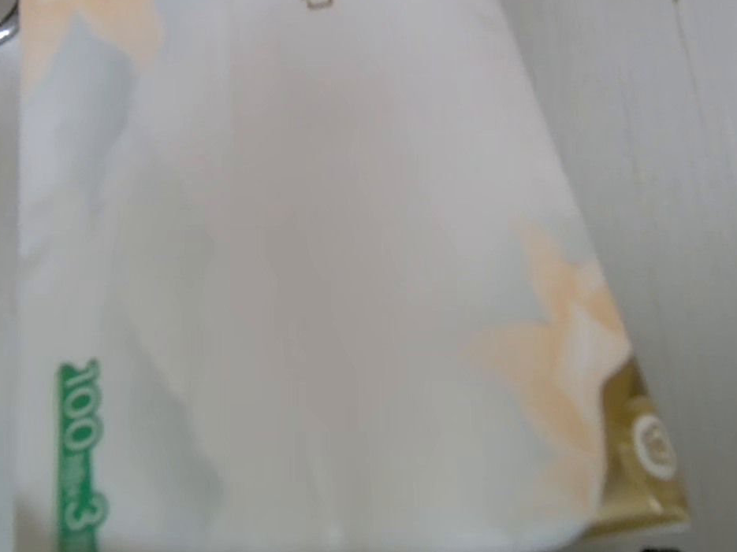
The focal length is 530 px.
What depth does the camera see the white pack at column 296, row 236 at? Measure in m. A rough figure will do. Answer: 0.08 m
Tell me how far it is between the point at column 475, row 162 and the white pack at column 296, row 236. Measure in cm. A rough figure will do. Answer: 3 cm
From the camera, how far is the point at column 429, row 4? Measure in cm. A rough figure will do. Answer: 9 cm
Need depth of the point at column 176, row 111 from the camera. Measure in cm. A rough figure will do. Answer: 9 cm
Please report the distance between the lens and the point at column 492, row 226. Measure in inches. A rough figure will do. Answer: 3 in
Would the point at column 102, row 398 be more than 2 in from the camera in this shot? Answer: yep
